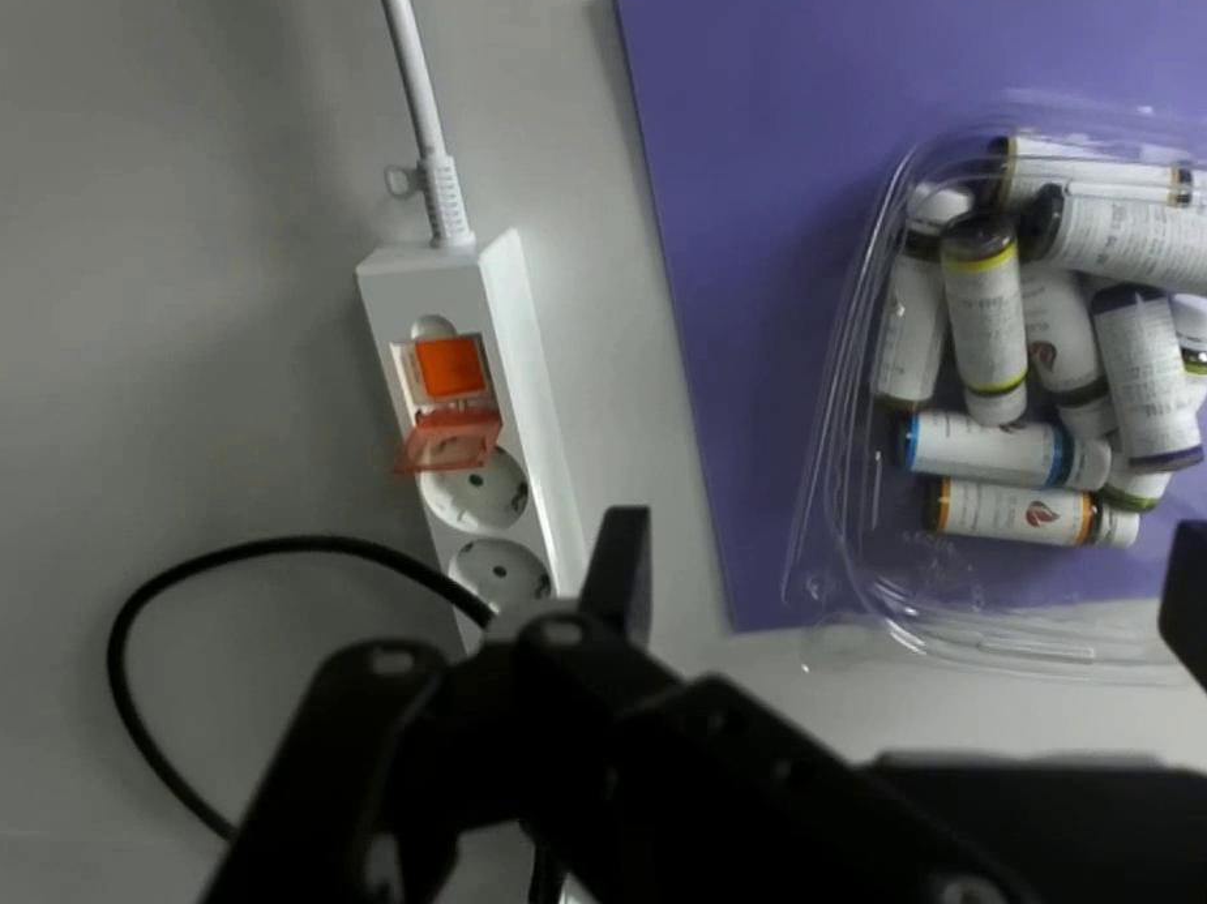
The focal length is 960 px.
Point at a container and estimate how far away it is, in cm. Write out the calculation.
Position in the image: (974, 602)
Edge pixels: (1043, 674), (1147, 111)
Span in pixels = √((1147 − 1043)² + (674 − 111)²) = 573 px
Physical span ≈ 23.3 cm
Depth = focal length × physical span / span in pixels = 960 × 23.3 / 573 = 39.0 cm
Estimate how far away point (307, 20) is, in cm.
32.5
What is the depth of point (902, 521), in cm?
38.8
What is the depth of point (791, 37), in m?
0.315
